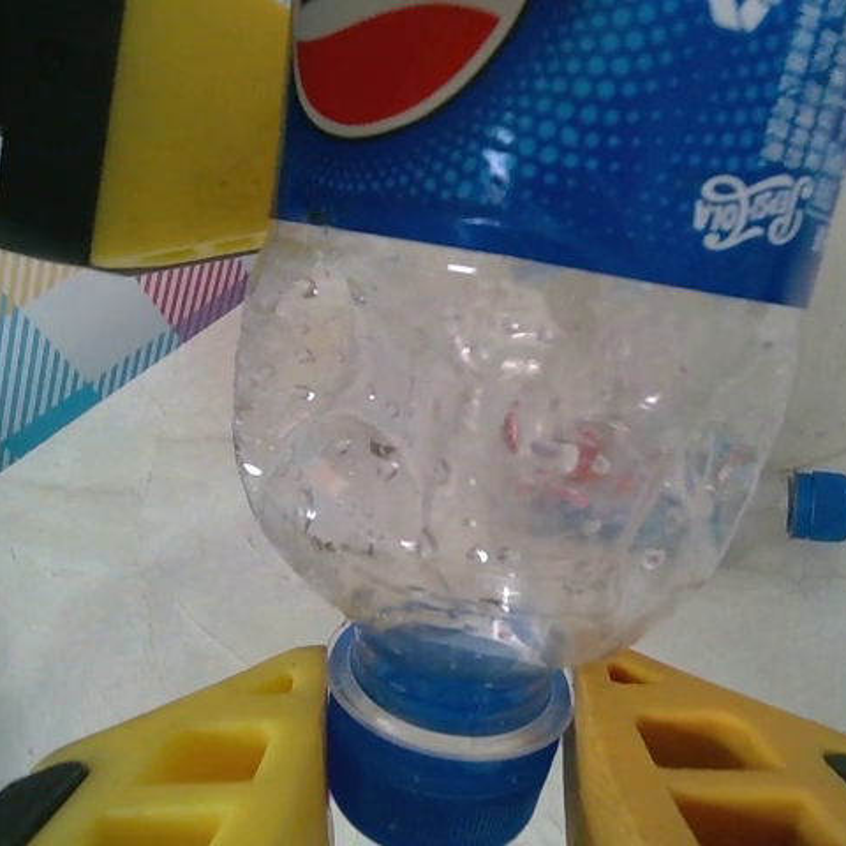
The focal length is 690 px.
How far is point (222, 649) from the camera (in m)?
0.375
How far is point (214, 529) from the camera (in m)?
0.435
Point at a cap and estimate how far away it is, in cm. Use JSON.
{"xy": [822, 494], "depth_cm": 29.1}
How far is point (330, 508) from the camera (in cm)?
6.6
